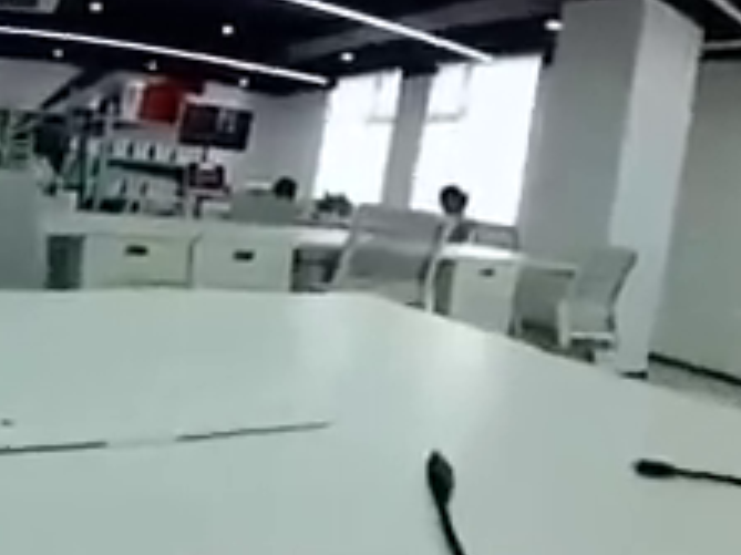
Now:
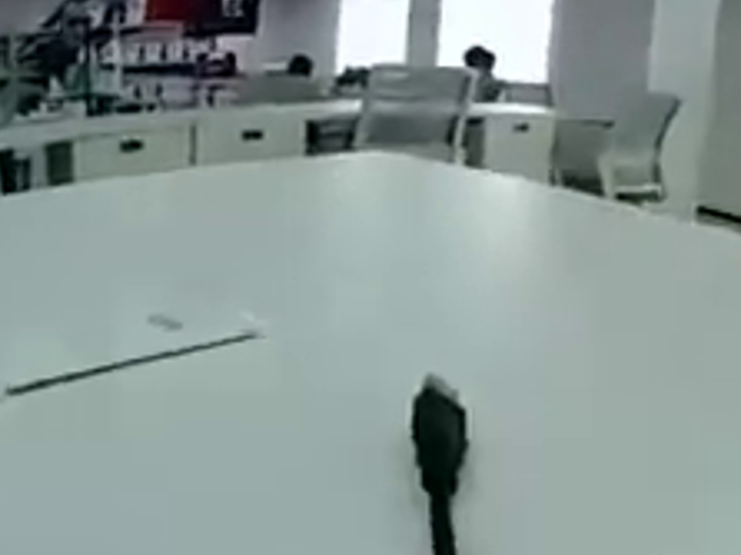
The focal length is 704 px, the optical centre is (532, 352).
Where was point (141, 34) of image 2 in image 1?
[133, 131]
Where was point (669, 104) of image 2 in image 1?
[627, 258]
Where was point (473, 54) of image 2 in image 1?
[448, 193]
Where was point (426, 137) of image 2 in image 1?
[402, 275]
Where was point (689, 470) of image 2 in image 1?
[572, 507]
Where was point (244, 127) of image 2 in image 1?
[237, 247]
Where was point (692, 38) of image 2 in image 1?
[653, 192]
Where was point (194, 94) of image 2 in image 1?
[180, 200]
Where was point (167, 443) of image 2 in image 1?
[299, 474]
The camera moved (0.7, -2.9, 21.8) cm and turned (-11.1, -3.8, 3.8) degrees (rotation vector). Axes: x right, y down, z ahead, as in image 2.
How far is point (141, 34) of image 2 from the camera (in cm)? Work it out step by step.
Same point in image 1: (133, 131)
Lens distortion: too large to triangulate
Depth by eye: about 452.8 cm
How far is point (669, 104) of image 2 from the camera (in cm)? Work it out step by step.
Same point in image 1: (627, 258)
Lens distortion: too large to triangulate
Depth by eye: about 336.9 cm
